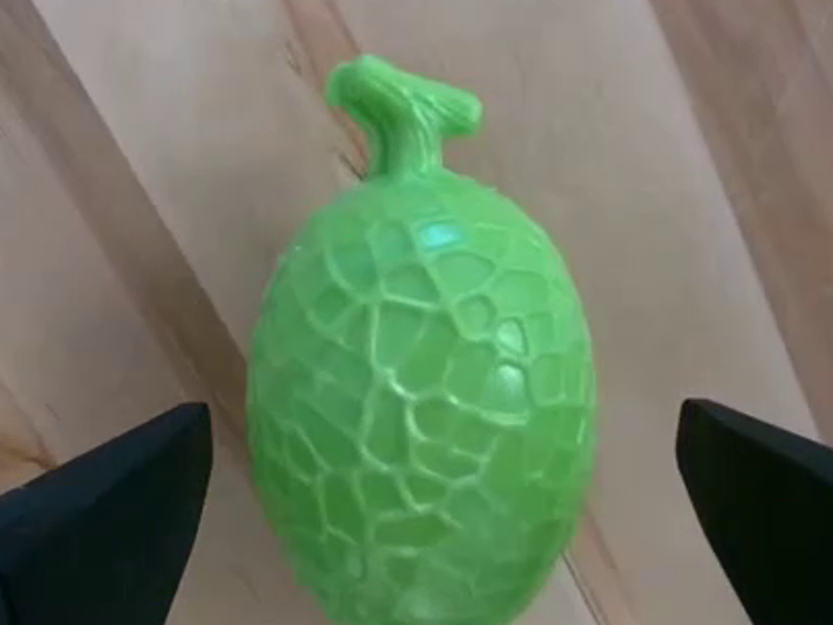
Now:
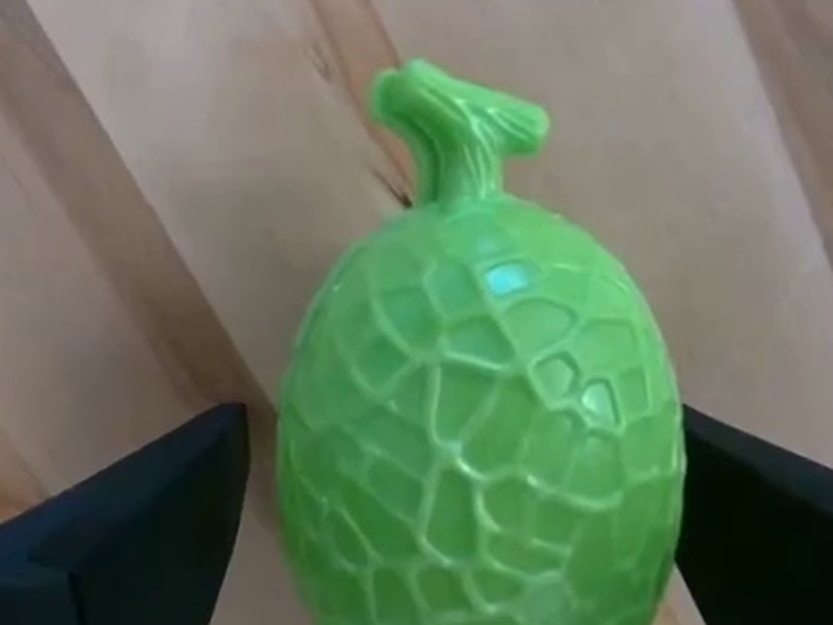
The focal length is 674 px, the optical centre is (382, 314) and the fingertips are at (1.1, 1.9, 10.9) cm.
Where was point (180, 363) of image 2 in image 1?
[168, 328]
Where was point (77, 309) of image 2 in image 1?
[77, 277]
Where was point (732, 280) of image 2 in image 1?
[659, 252]
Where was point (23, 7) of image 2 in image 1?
[30, 7]
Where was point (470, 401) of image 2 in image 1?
[402, 333]
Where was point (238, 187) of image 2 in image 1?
[220, 169]
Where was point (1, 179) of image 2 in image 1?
[9, 161]
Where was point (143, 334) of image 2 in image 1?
[135, 301]
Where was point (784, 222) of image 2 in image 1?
[703, 202]
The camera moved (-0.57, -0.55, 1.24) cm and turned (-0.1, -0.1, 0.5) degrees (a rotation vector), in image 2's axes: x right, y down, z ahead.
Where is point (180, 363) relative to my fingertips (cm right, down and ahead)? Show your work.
Match in image 1: (168, 328)
Lens distortion: small
Corrected for the turn = (168, 328) rotated by (0.1, 0.1, -0.5) degrees = (169, 329)
Disparity in y = 329 - 363 = -34 px
Pixels from centre = 329 - 314 = 15 px
Depth = (focal length · move down - pixels from centre · move ahead) / disparity = (674 · (-0.55) - 15 · 1.24) / (-34) = (-370.7 - 18.6) / (-34) = -389.3 / (-34) = 11.5 cm
Right of the camera = (x - centre x) · depth / focal length = (180 - 382) · 11.5 / 674 = -3.4 cm
Down from the camera = (y - centre y) · depth / focal length = (363 - 314) · 11.5 / 674 = 0.8 cm
Offset = (right, down, depth) - fingertips = (-3.4, 0.8, 11.5) - (1.1, 1.9, 10.9) = (-4.5, -1.1, 0.6) cm
Between the fingers? maybe
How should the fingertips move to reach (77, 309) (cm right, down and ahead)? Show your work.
Match in image 1: (77, 277)
Lens distortion: small
Corrected for the turn = (77, 277) rotated by (0.1, 0.1, -0.5) degrees = (78, 279)
Disparity in y = 279 - 309 = -30 px
Pixels from centre = 279 - 314 = -35 px
Depth = (focal length · move down - pixels from centre · move ahead) / disparity = (674 · (-0.55) - (-35) · 1.24) / (-30) = (-370.7 - (-43.4)) / (-30) = -327.3 / (-30) = 10.9 cm
Right of the camera = (x - centre x) · depth / focal length = (77 - 382) · 10.9 / 674 = -4.9 cm
Down from the camera = (y - centre y) · depth / focal length = (309 - 314) · 10.9 / 674 = -0.1 cm
Offset = (right, down, depth) - fingertips = (-4.9, -0.1, 10.9) - (1.1, 1.9, 10.9) = (-6.0, -2.0, 0.0) cm
Between the fingers? no
